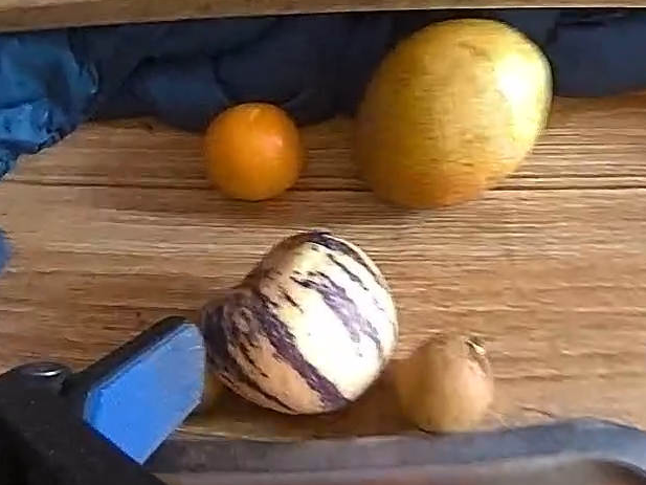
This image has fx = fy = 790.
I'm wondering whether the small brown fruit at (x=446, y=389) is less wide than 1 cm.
nope
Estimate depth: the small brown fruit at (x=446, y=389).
19.5 cm
